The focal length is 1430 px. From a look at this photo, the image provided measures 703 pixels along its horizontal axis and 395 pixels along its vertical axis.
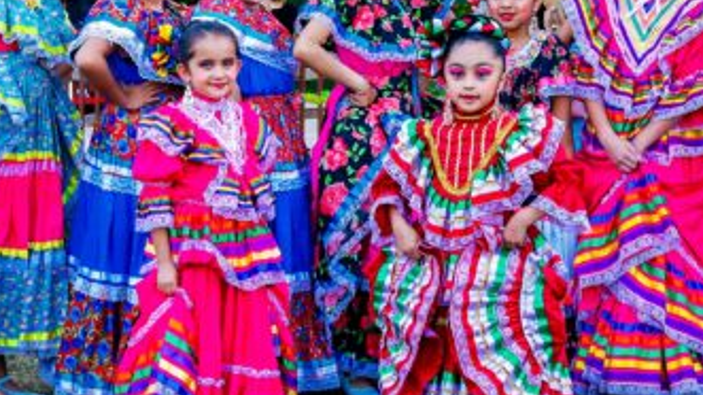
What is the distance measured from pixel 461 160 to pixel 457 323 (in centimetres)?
48

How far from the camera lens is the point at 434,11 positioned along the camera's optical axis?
5480 mm

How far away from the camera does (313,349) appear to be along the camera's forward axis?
18.0 ft

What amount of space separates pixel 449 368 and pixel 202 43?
1.33 m

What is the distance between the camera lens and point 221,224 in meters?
4.62

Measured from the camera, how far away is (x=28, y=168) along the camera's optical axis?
523cm

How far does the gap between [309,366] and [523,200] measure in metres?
1.65

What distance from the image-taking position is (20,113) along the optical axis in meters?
5.16

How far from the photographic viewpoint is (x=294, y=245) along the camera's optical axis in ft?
17.6

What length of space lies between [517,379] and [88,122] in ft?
8.03

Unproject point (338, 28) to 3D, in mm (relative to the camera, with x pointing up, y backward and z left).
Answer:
(634, -5338, 48)

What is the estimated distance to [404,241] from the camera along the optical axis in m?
4.14

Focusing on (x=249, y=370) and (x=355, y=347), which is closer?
(x=249, y=370)

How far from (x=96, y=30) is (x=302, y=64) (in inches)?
32.3

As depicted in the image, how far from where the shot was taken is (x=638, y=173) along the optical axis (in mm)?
5111

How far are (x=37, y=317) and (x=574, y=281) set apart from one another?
1984 mm

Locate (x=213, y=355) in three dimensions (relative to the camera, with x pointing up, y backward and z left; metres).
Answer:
(-0.51, -4.61, 0.44)

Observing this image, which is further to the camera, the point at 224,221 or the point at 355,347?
the point at 355,347

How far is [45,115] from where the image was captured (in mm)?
5277

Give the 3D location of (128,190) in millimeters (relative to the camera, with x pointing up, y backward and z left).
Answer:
(27, -5133, 804)

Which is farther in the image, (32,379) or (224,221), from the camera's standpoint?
(32,379)
